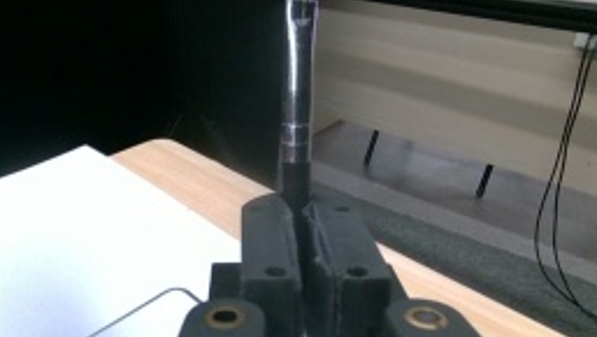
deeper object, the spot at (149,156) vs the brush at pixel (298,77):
the spot at (149,156)
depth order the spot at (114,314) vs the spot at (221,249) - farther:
the spot at (221,249)
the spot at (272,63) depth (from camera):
127.4 centimetres
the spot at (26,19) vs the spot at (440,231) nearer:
the spot at (26,19)
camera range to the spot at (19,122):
85.3 centimetres
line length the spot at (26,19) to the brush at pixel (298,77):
88.2 centimetres
